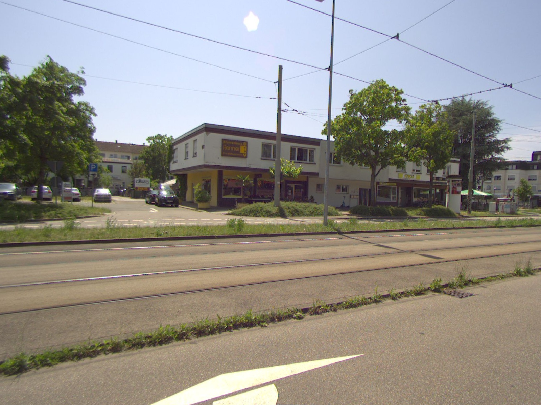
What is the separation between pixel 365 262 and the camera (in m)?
7.20

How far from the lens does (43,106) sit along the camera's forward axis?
62.7 feet

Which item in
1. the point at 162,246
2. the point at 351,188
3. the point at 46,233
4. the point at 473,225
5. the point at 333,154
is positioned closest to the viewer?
the point at 162,246

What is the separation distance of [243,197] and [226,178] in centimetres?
1010

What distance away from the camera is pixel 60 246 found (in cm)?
818

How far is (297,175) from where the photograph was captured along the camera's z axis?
3551 cm

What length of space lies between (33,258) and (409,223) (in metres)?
14.6

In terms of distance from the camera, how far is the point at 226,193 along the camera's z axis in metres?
31.8

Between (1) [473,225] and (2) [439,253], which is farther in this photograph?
(1) [473,225]

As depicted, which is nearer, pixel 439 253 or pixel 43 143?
pixel 439 253

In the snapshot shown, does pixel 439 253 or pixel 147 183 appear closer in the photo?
pixel 439 253

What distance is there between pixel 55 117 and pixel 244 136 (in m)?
14.4

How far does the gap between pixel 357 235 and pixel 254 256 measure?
5.54m

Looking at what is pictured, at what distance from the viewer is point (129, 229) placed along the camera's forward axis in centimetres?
1008

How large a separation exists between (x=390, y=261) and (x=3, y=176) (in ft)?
191

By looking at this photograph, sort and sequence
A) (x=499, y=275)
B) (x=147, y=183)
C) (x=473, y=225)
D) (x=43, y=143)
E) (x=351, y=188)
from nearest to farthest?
(x=499, y=275) → (x=473, y=225) → (x=43, y=143) → (x=351, y=188) → (x=147, y=183)

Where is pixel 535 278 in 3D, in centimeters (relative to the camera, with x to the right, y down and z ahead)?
(532, 146, 639)

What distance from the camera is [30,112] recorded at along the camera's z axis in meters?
19.5

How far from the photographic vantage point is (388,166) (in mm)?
39130

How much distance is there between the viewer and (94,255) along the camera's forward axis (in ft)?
23.2

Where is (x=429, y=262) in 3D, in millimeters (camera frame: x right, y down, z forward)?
(3655, 1329, 7439)

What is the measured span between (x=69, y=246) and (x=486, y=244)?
1212cm

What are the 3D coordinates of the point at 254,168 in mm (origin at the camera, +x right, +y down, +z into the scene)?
(-1513, -3191, 32309)
